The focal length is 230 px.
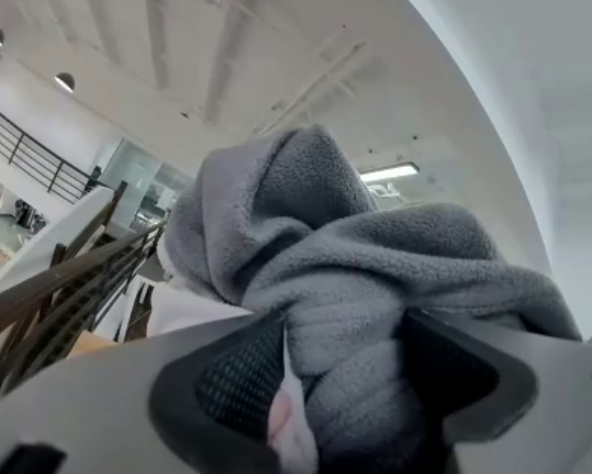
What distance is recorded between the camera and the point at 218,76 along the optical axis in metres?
3.185

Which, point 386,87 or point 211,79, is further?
point 211,79

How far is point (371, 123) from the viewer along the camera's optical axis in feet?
8.510

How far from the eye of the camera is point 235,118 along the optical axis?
4366mm

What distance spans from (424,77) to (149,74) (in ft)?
19.097

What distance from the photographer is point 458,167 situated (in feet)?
7.803

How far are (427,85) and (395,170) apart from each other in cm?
203.1

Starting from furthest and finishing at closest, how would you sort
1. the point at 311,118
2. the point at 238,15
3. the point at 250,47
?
the point at 311,118 → the point at 250,47 → the point at 238,15

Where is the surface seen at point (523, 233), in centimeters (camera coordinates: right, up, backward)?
(156.8, -3.8, -112.2)

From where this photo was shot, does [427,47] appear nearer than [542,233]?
Yes

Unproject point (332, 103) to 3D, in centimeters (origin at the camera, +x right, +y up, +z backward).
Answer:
(41.6, 172.0, -261.7)

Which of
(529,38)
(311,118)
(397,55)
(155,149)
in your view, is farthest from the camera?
(155,149)

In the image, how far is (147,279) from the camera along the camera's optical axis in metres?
1.918

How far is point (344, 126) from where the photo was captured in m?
2.959

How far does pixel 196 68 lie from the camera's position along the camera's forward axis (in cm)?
321.1

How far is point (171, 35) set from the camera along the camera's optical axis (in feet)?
8.462

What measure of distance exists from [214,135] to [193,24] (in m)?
3.338

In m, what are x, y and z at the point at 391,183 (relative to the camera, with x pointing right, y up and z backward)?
(1.294, 0.717, -2.873)

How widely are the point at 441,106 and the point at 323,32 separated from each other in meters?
1.850

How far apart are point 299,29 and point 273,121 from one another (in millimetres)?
2064

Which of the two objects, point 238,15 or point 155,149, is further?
point 155,149

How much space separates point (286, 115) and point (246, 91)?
78.5 centimetres

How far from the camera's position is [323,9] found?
1.419 metres
